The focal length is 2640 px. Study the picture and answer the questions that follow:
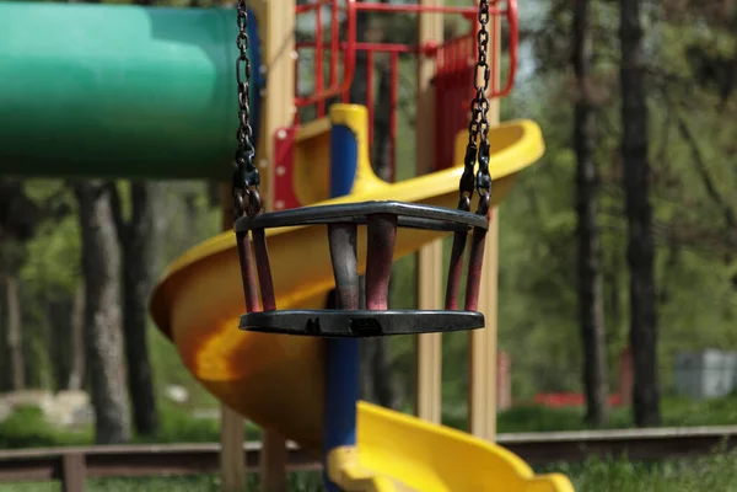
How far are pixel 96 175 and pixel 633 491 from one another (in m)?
3.52

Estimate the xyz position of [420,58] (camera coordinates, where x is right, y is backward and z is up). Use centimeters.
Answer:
(31, -1560, 111)

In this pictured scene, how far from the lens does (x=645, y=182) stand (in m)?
27.5

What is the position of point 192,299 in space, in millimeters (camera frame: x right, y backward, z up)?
(-838, -12578, -254)

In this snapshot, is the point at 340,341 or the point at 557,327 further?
the point at 557,327

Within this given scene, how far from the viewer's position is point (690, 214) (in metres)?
50.0

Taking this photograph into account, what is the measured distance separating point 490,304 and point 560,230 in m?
33.9

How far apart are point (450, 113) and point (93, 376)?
15.6 meters

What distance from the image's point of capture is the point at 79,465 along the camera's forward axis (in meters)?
18.2

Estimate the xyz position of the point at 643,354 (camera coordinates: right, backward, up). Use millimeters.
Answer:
(2855, -27500, -1131)

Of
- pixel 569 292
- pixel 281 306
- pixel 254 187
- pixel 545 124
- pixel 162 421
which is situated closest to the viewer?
pixel 254 187

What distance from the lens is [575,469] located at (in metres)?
17.9

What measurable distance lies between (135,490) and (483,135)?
427 inches

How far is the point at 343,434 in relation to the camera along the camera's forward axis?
498 inches

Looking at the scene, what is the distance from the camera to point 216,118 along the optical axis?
48.1ft

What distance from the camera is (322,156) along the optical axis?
13.9 m

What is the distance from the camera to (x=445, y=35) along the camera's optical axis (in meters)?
35.2

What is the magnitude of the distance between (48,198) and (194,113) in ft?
69.0

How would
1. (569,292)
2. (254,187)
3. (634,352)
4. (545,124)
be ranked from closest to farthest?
(254,187) < (634,352) < (545,124) < (569,292)

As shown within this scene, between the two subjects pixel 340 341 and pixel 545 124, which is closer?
pixel 340 341

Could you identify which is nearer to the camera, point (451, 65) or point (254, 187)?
point (254, 187)

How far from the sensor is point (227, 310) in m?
12.2

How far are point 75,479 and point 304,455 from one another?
2.32m
